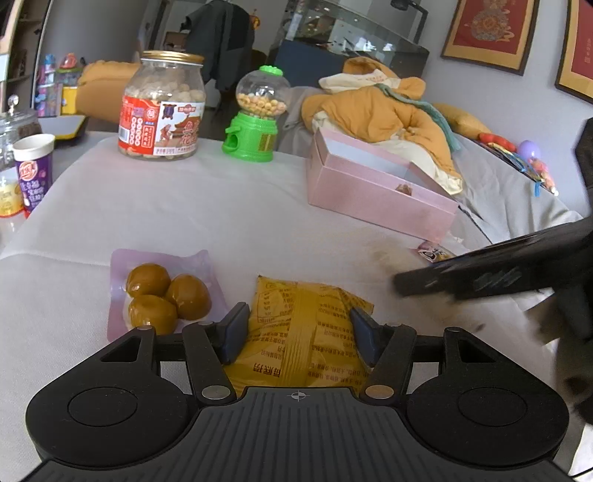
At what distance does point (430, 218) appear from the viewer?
0.334 metres

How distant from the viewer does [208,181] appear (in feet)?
0.985

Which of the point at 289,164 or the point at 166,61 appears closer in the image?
the point at 166,61

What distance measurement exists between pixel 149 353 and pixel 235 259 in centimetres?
13.5

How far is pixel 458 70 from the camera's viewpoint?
1.241 m

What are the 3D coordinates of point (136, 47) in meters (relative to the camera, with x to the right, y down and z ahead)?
(-2.062, -2.533, 2.424)

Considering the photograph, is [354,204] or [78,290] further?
[354,204]

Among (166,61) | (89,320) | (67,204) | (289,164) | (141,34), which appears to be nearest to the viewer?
(89,320)

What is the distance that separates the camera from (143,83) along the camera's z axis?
0.256 m

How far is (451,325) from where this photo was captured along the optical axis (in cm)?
21.5

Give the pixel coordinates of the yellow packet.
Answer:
(304, 330)

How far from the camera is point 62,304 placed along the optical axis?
11.5 centimetres

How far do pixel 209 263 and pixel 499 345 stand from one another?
27.8 centimetres

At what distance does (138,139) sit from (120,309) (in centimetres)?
24.4

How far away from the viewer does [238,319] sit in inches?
4.69

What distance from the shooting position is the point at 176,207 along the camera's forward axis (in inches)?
9.27

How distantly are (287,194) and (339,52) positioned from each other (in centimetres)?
162.1

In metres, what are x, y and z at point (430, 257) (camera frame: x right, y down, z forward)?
(0.147, 0.014, 0.281)
